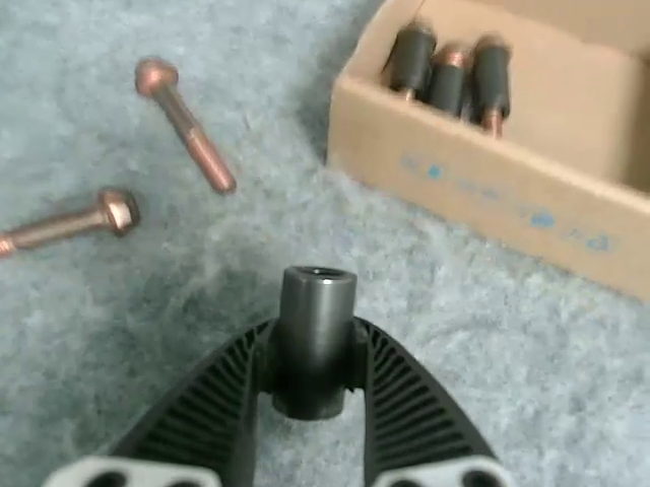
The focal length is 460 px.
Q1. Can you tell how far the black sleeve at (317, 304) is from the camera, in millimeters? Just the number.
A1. 114

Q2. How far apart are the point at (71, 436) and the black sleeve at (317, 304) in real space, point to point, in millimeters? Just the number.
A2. 103

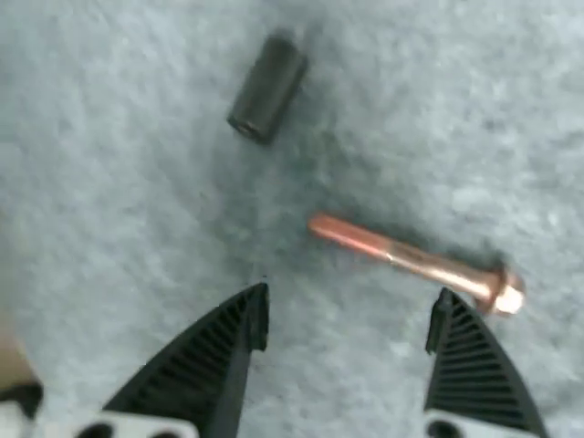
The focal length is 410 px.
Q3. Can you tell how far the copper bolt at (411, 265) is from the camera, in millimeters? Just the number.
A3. 144

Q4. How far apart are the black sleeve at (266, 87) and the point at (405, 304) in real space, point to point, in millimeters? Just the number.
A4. 92

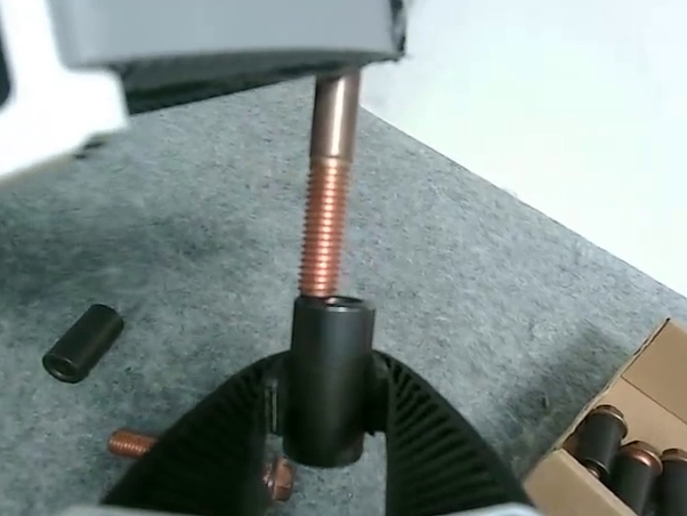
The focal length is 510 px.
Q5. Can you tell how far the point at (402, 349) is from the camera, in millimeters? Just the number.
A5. 286

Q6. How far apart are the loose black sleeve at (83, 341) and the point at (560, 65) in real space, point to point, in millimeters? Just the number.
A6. 396

